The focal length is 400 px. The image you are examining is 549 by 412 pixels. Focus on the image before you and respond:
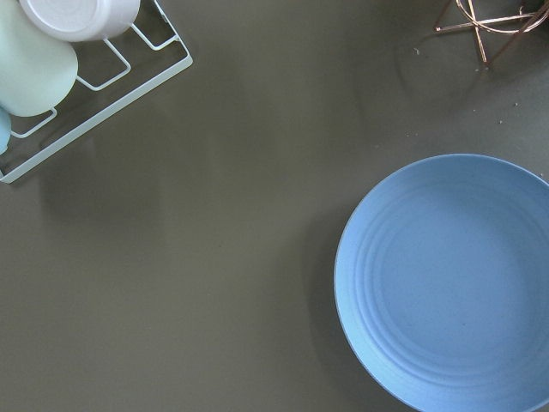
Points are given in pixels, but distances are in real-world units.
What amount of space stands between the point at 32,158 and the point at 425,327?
0.416m

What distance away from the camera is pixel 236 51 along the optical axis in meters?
0.412

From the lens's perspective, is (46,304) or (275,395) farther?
(46,304)

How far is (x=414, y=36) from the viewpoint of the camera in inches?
15.83

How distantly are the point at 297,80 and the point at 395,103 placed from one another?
0.100 metres

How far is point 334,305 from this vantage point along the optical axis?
0.376 metres

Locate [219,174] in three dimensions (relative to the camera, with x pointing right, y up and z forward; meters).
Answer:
(-0.056, 0.034, 0.398)

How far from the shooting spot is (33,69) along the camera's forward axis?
297 mm

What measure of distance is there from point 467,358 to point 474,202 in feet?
0.467

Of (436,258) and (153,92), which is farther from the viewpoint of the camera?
(153,92)

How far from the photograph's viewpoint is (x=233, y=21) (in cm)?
41.6

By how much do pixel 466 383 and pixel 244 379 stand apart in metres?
0.198

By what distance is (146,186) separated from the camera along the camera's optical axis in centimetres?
40.1

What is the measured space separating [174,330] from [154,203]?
124mm

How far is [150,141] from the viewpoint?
1.333 feet

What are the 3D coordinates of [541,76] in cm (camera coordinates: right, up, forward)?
(26.2, 12.9, 38.9)

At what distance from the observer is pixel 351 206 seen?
0.387m

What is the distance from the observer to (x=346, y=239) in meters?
0.360

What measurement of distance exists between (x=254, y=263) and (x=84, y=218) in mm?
178

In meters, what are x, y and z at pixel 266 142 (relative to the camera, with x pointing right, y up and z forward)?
(-0.009, 0.066, 0.399)
